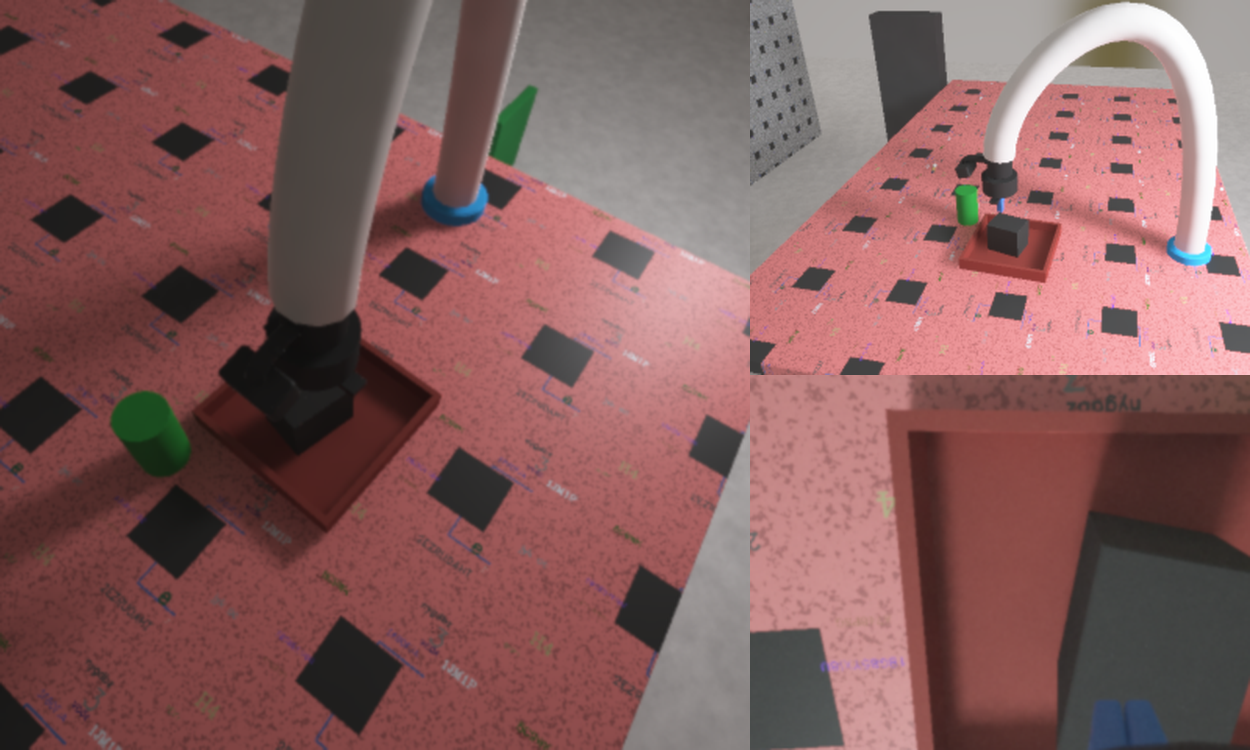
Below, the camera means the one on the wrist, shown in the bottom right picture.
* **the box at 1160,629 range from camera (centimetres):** 13
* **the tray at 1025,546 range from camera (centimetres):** 20
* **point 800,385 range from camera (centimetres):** 19
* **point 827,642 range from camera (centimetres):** 22
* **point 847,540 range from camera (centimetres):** 21
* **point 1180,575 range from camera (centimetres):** 13
